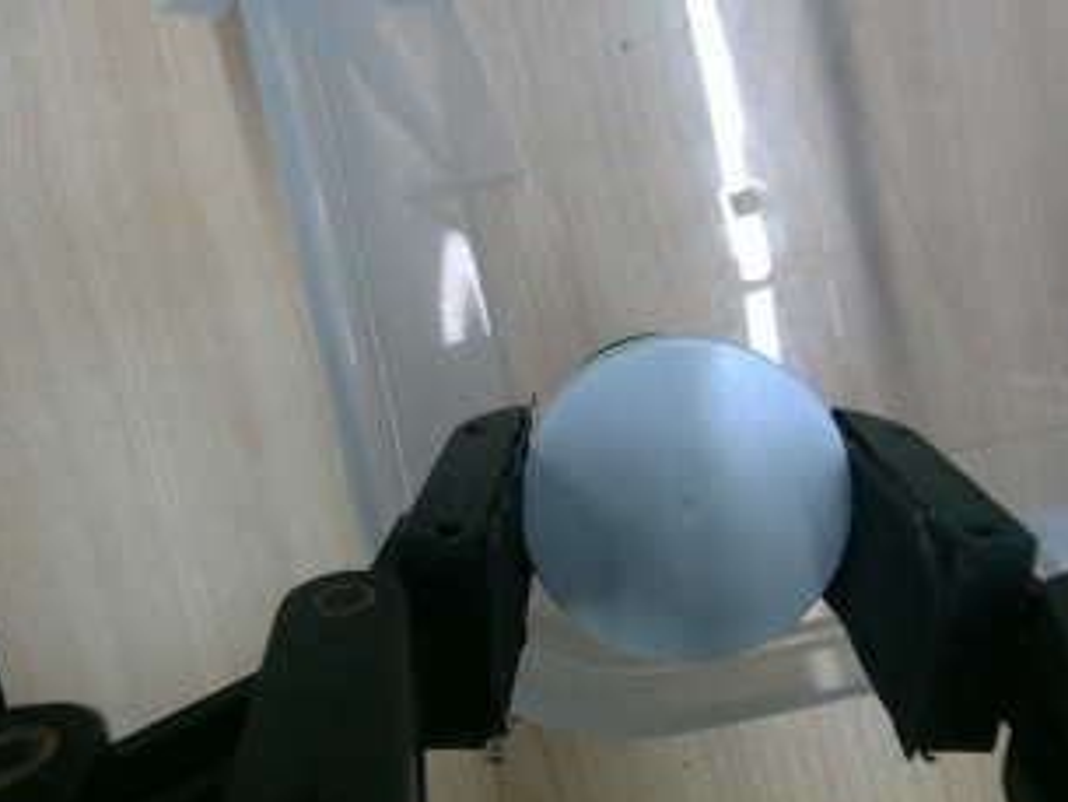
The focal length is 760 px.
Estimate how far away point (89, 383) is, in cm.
19.5
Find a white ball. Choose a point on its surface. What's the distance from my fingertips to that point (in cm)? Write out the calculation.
Where the fingertips would meet: at (671, 464), depth ≈ 11.2 cm
White ball: at (688, 467), depth ≈ 8.5 cm
Ahead = object depth − fingertip depth = 8.5 − 11.2 = -2.7 cm
Right of the fingertips ≈ 0.0 cm
Down from the fingertips ≈ -0.1 cm
Straight-line distance = √(ahead² + right² + down²) = √((-2.7)² + 0.0² + (-0.1)²) = 2.7 cm
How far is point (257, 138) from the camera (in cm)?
18.9
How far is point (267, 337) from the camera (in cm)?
19.3
